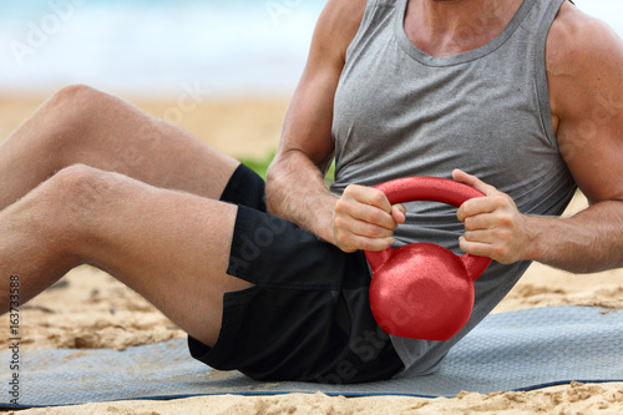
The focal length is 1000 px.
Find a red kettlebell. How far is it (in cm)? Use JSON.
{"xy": [424, 271], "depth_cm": 136.1}
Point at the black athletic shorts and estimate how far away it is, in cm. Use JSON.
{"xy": [295, 303], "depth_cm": 152.1}
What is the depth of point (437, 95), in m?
1.558
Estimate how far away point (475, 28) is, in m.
1.581
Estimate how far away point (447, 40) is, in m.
1.598
